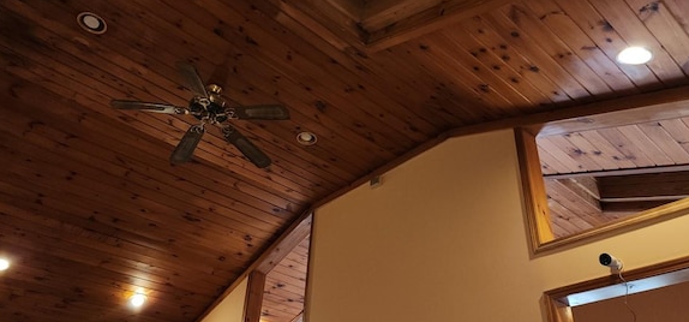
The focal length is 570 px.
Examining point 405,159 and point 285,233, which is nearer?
point 405,159

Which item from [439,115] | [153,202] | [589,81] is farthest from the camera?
[153,202]

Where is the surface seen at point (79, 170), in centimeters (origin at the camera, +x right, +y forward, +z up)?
(-218, 472, -7)

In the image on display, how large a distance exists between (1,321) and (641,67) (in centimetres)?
627

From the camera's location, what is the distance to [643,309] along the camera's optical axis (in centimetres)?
471

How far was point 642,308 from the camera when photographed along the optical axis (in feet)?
15.5

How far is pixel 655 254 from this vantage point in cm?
292

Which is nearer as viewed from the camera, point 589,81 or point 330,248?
point 589,81

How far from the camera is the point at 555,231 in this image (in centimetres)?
526

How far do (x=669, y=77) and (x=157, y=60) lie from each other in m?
3.17

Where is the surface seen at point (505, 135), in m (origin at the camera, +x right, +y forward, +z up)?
(1.17, 4.07, 0.19)

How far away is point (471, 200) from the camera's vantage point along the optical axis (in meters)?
4.08

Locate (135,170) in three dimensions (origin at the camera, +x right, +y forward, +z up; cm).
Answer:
(-175, 479, -8)

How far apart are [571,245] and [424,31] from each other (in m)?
1.51

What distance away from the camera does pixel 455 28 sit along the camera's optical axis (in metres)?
3.24

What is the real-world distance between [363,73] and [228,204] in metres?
2.10

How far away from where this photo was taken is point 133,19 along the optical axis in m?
3.54

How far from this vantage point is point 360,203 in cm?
509

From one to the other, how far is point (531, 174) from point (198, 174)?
2.76 metres

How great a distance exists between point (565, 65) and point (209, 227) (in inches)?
142

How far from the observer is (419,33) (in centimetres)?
331

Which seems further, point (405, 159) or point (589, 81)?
point (405, 159)

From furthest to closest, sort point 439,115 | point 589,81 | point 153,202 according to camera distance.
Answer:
point 153,202, point 439,115, point 589,81
